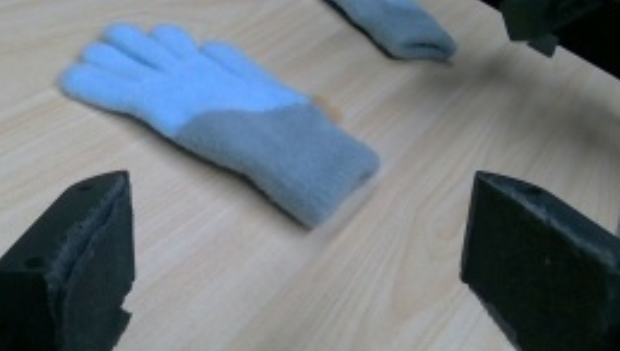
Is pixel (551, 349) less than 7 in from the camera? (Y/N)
Y
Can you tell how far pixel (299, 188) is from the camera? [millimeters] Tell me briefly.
The distance from the camera to pixel (299, 188) is 192 mm.
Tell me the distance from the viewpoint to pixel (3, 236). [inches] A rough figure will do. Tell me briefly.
Relative to the camera, pixel (3, 236) sits at a depth of 6 in.
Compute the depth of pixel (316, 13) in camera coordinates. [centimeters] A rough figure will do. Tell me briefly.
Pixel (316, 13) lies at roughly 34 cm from the camera.
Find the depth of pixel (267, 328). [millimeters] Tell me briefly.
From the lens, pixel (267, 328) is about 165 mm away.
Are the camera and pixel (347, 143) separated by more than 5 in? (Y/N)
Y
